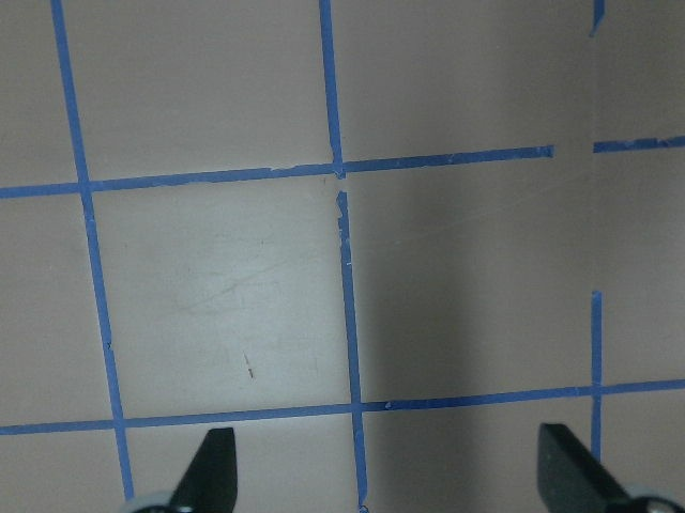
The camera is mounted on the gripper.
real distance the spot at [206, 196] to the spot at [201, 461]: 14.6 inches
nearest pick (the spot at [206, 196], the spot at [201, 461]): the spot at [201, 461]
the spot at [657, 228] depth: 18.5 inches
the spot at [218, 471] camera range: 5.0 inches
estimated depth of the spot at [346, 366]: 19.4 inches
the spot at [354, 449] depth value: 19.9 inches
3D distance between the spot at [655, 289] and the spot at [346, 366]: 12.2 inches
